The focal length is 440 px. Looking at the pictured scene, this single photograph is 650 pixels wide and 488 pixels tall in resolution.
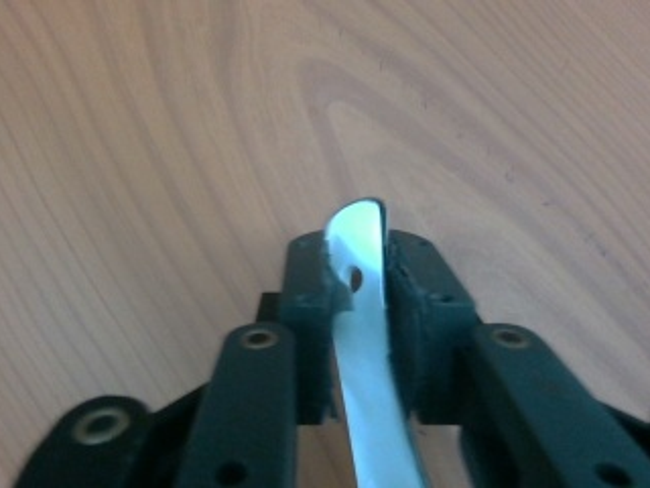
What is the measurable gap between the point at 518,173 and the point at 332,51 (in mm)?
63

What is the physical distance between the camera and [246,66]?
0.420ft

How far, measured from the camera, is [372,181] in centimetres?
11.9

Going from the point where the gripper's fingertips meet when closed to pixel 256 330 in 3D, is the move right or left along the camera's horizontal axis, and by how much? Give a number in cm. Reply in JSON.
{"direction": "left", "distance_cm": 1.8}

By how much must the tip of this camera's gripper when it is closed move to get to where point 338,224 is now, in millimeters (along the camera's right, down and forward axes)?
(-5, -10, -22)

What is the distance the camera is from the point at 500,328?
69mm

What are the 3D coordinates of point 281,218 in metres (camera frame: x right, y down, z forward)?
(-0.012, -0.007, 0.118)

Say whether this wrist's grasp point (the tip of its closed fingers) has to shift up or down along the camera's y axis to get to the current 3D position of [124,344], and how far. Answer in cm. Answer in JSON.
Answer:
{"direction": "down", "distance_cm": 2.0}

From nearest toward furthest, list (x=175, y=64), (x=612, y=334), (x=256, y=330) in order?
(x=256, y=330)
(x=612, y=334)
(x=175, y=64)

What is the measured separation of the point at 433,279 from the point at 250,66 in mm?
87

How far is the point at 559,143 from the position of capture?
11.9 centimetres

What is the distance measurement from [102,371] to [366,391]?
7.5cm

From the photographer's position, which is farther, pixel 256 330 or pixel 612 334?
pixel 612 334

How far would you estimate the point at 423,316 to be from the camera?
0.070 m

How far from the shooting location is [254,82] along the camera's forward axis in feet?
0.416

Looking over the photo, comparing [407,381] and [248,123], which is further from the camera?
[248,123]

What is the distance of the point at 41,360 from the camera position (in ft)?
0.377

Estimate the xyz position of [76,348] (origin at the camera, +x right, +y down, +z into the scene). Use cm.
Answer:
(-6.6, 2.8, 11.5)

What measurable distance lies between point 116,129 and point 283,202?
0.054 meters

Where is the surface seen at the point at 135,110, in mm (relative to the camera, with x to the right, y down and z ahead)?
(-55, -39, 127)

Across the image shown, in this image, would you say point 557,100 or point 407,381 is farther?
point 557,100

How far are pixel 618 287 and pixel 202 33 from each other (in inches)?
5.29

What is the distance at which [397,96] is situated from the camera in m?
0.124

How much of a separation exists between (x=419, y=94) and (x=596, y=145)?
0.161 feet

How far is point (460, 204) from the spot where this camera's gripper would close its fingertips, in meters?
0.033

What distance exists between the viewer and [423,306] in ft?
0.232

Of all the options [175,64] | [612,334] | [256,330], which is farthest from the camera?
[175,64]
